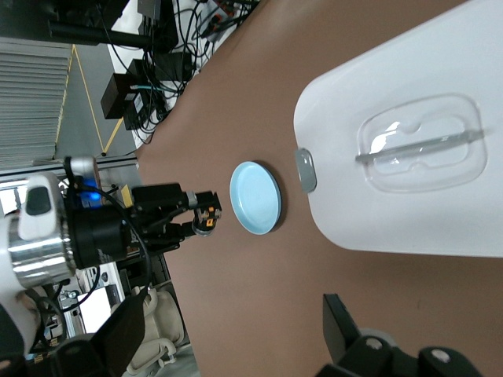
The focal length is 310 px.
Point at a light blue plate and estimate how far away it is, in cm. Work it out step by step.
Location: (255, 196)
Endpoints: (255, 162), (255, 233)
Span in the image = 233 − 162 = 71 px
Physical span ≈ 18.3 cm
Depth = focal length × physical span / span in the image = 310 × 18.3 / 71 = 79.9 cm
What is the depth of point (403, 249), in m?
0.359
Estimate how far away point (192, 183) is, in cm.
102.4
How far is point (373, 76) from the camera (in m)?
0.349
